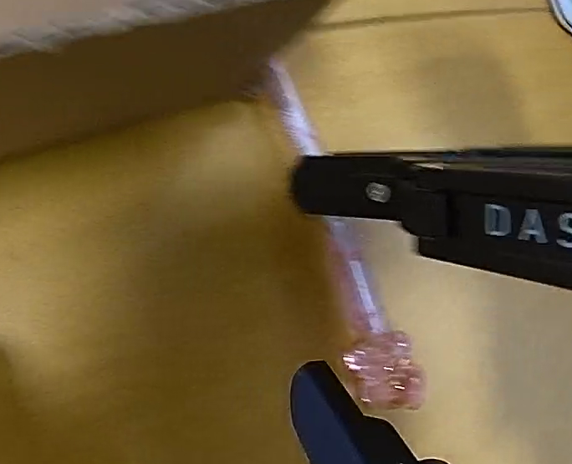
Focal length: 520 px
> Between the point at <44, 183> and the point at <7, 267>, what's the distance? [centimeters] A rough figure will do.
I'd say 3 cm.
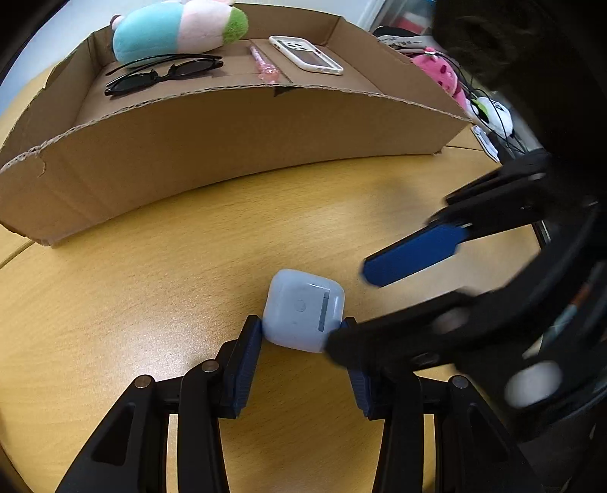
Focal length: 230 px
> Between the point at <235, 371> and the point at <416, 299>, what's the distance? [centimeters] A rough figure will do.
I'd say 14 cm.
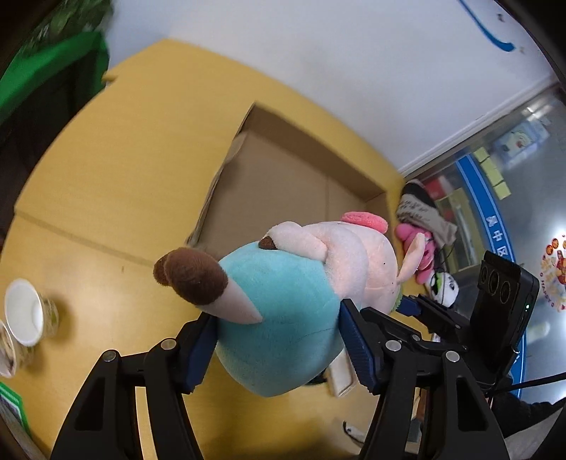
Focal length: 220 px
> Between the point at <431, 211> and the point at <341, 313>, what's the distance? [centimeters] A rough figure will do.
I'd say 91 cm.
